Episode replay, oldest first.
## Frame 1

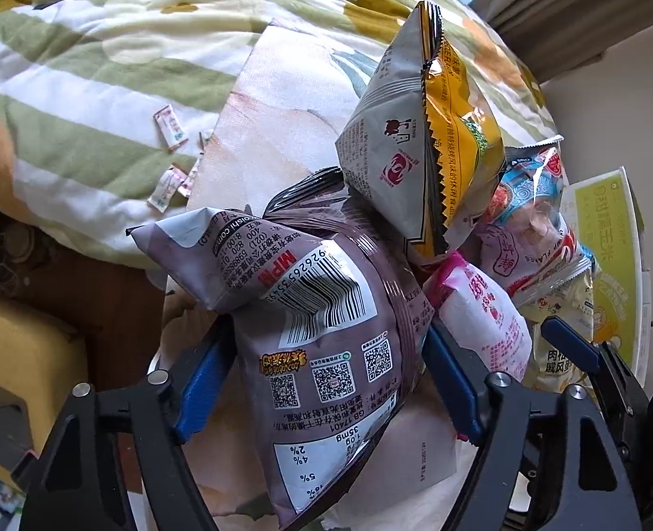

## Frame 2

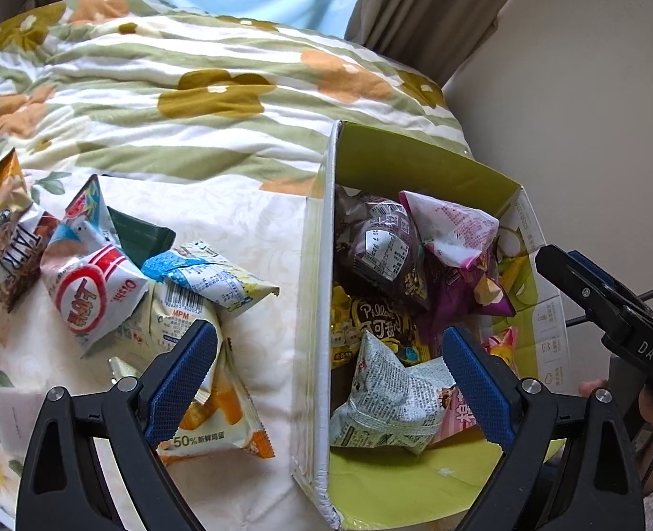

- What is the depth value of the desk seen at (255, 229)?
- I'd estimate 30.1 cm.
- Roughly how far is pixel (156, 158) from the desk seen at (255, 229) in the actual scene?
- About 33.2 cm apart.
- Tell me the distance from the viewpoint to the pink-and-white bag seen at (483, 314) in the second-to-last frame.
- The pink-and-white bag seen at (483, 314) in the second-to-last frame sits about 11.9 cm away.
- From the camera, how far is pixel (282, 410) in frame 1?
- It's 7.6 cm away.
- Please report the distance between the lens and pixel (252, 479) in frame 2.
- Depth: 20.2 cm.
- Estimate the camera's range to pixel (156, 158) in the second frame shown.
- 45.8 cm from the camera.
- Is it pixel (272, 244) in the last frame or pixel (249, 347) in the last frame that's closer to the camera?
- Pixel (249, 347) in the last frame sits closer.
